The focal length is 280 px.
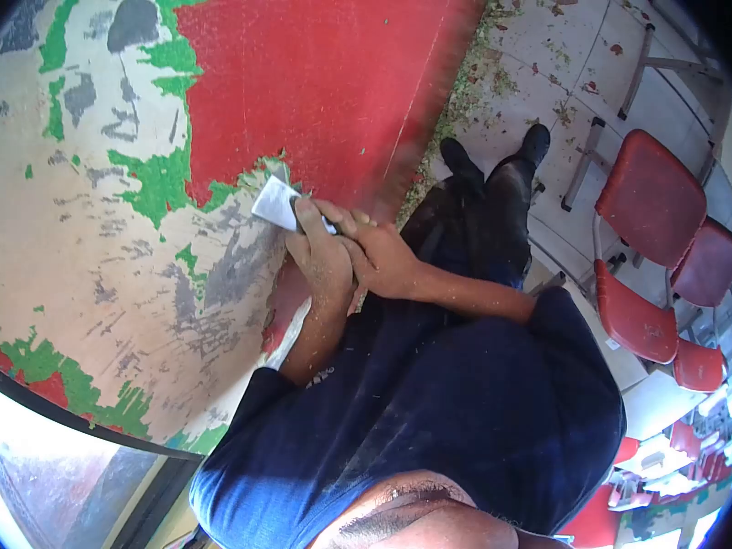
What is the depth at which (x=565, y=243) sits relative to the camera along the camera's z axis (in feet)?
3.747

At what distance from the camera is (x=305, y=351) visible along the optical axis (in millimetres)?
357

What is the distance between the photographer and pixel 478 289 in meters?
0.334

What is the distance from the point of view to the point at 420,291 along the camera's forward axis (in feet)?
1.039

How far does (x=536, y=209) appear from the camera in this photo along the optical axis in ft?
3.752

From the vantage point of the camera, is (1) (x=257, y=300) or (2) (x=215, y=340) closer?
(2) (x=215, y=340)

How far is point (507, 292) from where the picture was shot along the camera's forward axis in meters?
0.339

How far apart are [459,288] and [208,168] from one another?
0.955 feet

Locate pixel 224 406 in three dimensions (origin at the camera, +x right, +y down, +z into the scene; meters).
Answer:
(-0.242, 0.228, 0.403)

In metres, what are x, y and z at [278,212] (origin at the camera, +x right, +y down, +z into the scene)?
(-0.086, -0.062, 0.264)

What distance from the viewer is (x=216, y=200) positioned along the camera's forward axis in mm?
188

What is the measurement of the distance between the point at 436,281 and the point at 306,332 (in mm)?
168

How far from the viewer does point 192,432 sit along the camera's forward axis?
1.036ft

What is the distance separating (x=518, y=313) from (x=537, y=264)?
0.806m

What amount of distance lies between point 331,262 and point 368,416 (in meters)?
0.150

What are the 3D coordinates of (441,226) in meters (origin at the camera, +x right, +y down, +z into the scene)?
(0.145, -0.092, 0.524)

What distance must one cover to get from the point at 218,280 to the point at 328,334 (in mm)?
151

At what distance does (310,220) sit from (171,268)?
141 mm

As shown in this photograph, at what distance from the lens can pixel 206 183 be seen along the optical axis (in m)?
0.168
